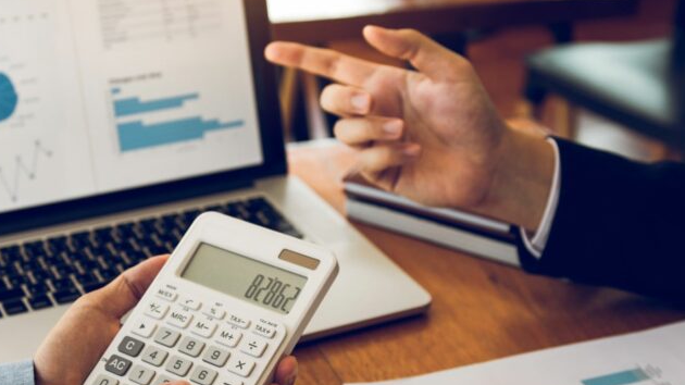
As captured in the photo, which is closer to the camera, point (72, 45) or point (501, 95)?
point (72, 45)

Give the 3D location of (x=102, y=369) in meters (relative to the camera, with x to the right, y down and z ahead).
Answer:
(-0.17, 0.12, 0.68)

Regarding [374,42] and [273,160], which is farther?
[273,160]

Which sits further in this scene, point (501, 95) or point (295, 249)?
point (501, 95)

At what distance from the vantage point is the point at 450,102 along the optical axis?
929 mm

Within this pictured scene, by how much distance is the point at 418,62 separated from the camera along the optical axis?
3.04 ft

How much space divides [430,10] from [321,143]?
0.43 m

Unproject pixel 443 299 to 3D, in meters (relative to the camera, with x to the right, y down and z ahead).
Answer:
(0.09, 0.10, 0.92)

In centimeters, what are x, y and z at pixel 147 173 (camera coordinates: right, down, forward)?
(-20, -2, 102)

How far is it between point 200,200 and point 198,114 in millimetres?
89

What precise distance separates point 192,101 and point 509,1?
0.75m

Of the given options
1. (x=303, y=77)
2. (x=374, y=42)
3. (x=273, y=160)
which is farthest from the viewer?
(x=303, y=77)

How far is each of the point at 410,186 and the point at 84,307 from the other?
38cm

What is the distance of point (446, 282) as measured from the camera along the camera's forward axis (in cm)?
95

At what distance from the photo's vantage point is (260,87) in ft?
3.47

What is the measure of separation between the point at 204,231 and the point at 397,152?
26 cm

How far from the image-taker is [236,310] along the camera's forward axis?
2.29 ft

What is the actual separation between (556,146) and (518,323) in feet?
0.58

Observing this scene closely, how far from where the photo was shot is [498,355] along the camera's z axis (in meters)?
0.85

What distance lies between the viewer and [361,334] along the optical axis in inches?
34.0

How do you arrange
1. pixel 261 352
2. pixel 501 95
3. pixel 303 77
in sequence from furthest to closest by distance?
pixel 501 95 > pixel 303 77 > pixel 261 352

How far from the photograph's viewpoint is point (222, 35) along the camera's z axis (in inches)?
40.9

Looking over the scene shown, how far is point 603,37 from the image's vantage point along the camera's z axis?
12.0ft
